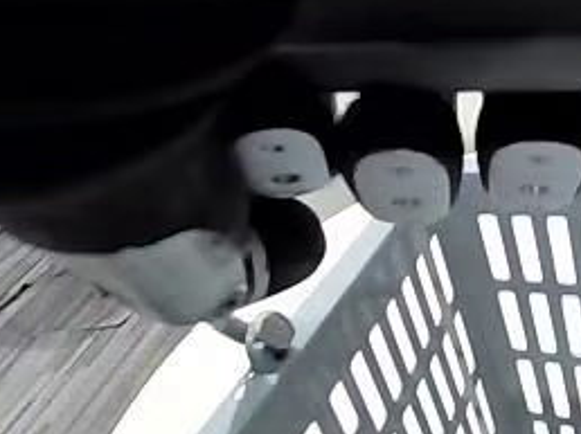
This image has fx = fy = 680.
1. Given pixel <296, 369> and pixel <188, 291>, return the one farther from the camera. Answer in JSON.
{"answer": "pixel <296, 369>"}
2. please estimate depth for pixel <239, 234>
[cm] Answer in JSON.
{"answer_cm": 9.4}
3. Give me the range from the camera to pixel <435, 338>. [cm] Answer in JSON.
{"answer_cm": 27.5}
4. Tell me the distance between the camera and pixel <239, 192>. [cm] Answer in JSON.
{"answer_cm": 9.1}
5. Estimate the distance from the camera to pixel <131, 277>. [cm] Answer in JSON.
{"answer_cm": 8.8}
6. Estimate, in the real 3D scene, the distance from pixel <239, 234> to pixel <557, 140>. [cm] Answer in JSON.
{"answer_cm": 4.3}
